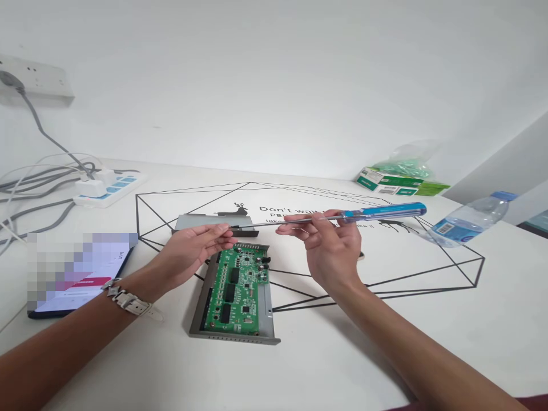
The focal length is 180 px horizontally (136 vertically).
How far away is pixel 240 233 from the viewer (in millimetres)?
376

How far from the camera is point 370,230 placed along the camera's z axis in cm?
54.6

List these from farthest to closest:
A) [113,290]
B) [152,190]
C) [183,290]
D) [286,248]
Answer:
[152,190] > [286,248] > [183,290] > [113,290]

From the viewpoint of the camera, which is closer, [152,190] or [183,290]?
[183,290]

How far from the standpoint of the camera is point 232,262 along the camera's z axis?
0.309 meters

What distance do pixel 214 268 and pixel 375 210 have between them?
0.812 feet

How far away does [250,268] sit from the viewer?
308 mm

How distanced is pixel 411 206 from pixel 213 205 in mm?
395

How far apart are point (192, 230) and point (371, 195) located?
75.4 centimetres

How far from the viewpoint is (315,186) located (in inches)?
30.86

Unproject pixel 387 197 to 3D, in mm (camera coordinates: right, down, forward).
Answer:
(445, -44, 835)

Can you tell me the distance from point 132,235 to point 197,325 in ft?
0.752

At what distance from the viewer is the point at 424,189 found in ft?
2.922

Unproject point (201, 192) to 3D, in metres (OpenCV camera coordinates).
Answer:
(-0.221, -0.051, 0.519)

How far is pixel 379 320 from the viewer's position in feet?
0.707

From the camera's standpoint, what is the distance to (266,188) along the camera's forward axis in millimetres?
654

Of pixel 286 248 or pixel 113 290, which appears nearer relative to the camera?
pixel 113 290

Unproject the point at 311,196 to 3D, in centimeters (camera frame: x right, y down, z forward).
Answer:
(12.4, -4.3, 67.7)

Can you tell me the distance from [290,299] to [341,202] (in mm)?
493

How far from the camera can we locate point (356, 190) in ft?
2.723

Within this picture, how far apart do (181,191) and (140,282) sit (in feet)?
1.284

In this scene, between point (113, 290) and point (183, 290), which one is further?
point (183, 290)

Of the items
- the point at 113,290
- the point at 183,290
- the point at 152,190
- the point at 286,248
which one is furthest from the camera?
the point at 152,190
